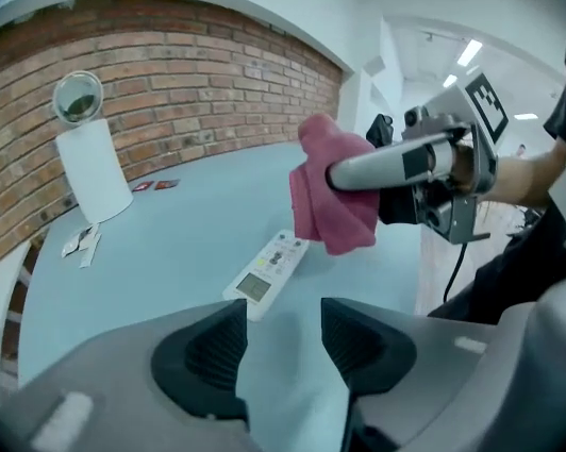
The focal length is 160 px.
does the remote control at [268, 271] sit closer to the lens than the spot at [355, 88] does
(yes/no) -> yes
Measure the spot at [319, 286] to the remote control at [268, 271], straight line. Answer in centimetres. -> 6.7
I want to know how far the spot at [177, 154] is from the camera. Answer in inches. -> 21.2
